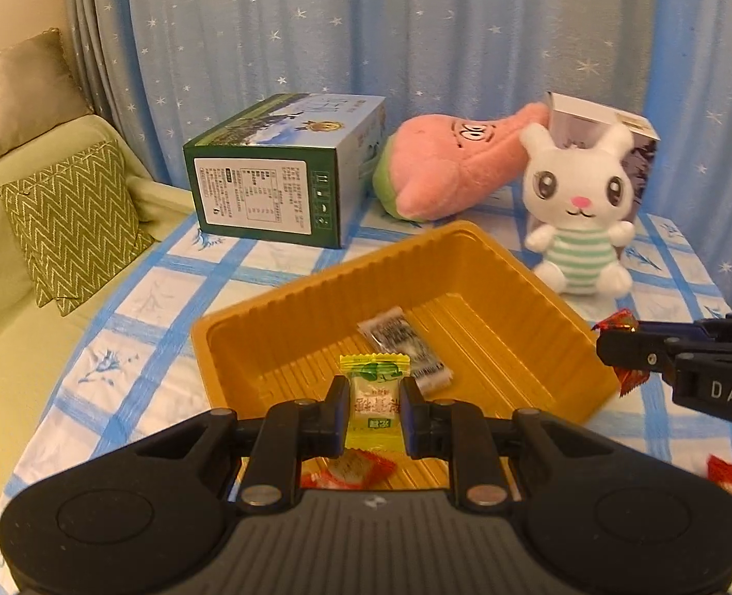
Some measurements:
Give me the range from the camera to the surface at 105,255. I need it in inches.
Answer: 36.0 inches or so.
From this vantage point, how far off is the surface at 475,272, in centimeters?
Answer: The surface at 475,272 sits about 35.7 centimeters away.
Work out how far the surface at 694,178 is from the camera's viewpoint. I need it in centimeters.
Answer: Looks like 47.4 centimeters.
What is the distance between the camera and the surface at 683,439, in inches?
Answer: Depth: 9.8 inches.
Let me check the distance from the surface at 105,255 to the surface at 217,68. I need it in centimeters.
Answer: That's roughly 59.9 centimeters.
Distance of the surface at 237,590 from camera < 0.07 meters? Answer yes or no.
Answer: yes
